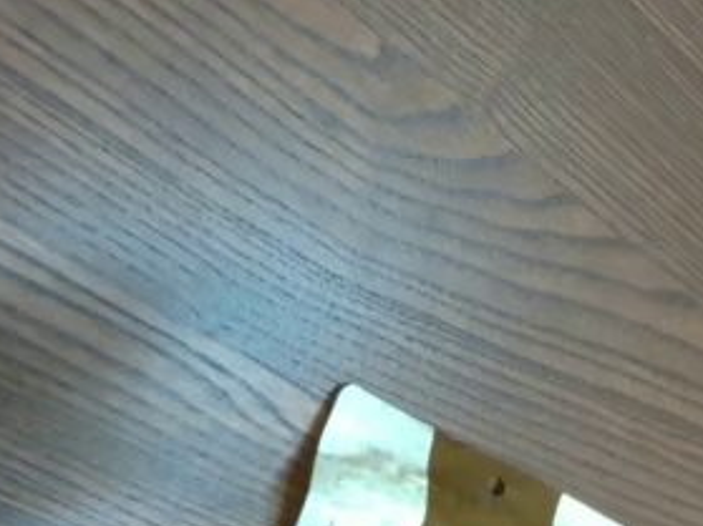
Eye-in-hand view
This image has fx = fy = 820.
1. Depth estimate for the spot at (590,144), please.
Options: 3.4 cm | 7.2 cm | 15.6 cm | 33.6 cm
33.6 cm
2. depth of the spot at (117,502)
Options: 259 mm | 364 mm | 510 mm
259 mm
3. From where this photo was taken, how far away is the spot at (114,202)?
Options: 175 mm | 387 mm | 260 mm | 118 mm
260 mm
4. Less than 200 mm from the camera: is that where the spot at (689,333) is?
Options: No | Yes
No
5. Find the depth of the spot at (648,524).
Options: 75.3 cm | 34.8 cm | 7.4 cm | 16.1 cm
34.8 cm
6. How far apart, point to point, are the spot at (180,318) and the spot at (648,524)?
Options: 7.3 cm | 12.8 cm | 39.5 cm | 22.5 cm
22.5 cm
